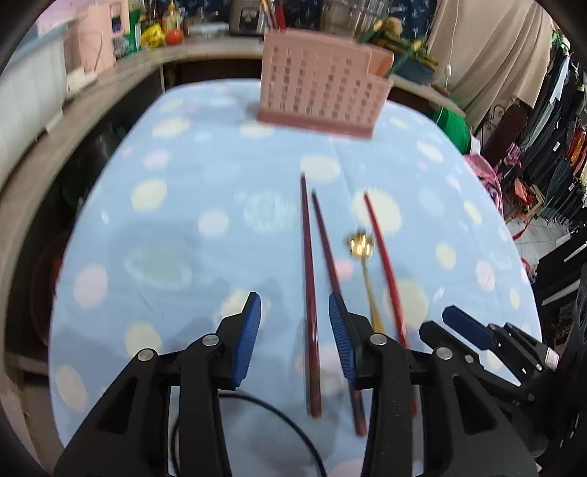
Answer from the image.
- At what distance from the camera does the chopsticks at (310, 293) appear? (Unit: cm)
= 18
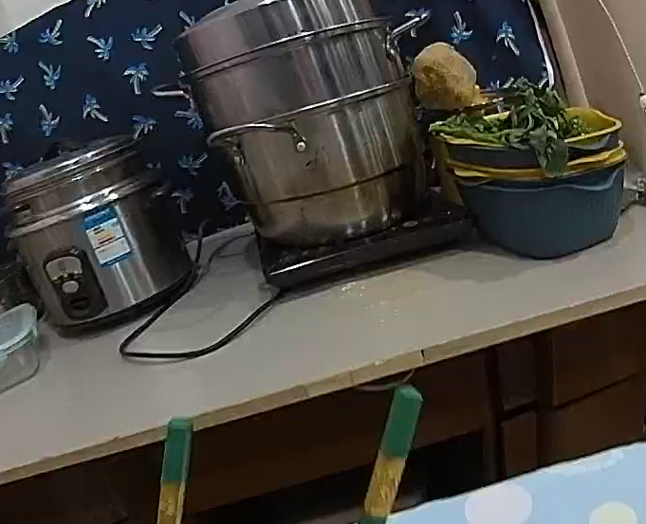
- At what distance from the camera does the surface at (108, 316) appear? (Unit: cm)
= 80
